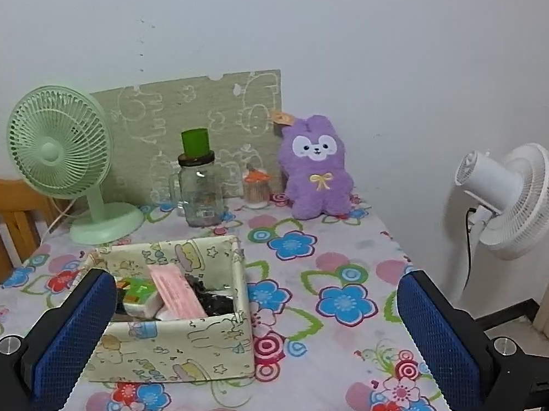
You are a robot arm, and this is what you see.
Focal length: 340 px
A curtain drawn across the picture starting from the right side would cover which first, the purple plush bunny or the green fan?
The purple plush bunny
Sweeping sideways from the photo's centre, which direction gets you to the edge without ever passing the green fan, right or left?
Right
